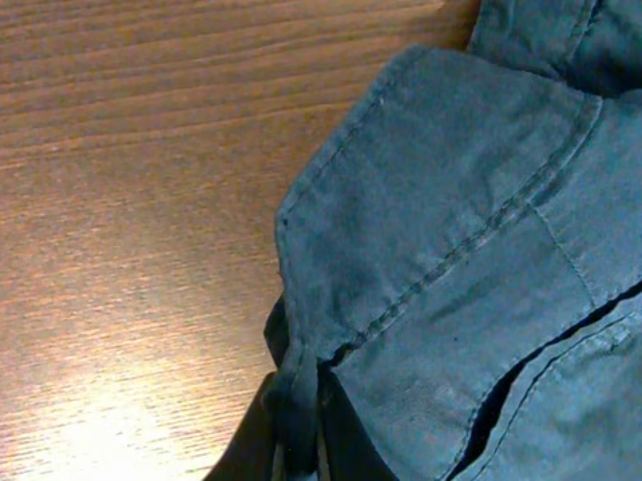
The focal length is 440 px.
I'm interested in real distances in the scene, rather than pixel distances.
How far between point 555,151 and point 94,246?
191 millimetres

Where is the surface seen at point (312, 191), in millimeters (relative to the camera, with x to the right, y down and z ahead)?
(-4, -20, 176)

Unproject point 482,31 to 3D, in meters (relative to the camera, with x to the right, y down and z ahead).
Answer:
(0.062, -0.081, 0.169)

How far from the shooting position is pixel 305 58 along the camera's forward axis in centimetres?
16.6

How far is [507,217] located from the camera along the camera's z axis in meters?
0.180

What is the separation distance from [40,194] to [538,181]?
0.200 metres

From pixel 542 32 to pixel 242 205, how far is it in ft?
0.450

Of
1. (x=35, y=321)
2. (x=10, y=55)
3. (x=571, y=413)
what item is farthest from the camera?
(x=571, y=413)

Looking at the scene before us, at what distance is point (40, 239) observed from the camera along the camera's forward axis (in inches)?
6.76

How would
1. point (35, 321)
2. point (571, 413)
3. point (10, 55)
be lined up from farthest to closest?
point (571, 413), point (35, 321), point (10, 55)

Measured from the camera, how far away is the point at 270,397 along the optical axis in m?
0.079

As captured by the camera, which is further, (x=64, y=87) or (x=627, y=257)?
(x=627, y=257)

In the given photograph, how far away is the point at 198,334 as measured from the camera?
0.185 m

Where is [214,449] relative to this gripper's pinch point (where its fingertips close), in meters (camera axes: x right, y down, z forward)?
(-0.045, 0.063, 0.102)

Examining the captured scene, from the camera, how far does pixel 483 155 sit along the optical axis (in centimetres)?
17.5

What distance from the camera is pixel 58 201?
16.9cm

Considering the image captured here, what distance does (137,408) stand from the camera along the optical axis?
190 mm

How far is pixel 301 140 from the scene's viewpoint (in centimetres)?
17.2

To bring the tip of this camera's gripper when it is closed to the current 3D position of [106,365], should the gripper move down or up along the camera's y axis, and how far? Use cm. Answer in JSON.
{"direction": "down", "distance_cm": 2.1}

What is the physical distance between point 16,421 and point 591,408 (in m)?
0.269

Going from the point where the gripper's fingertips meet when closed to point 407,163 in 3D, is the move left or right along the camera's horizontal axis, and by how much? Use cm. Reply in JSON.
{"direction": "right", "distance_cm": 3.8}

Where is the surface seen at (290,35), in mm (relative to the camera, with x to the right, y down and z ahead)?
(-12, -78, 164)

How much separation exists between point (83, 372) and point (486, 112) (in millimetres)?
200

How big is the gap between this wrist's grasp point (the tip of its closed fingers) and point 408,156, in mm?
110

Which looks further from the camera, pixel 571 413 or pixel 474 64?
pixel 571 413

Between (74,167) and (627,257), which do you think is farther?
(627,257)

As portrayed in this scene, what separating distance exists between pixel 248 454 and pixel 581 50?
0.640 ft
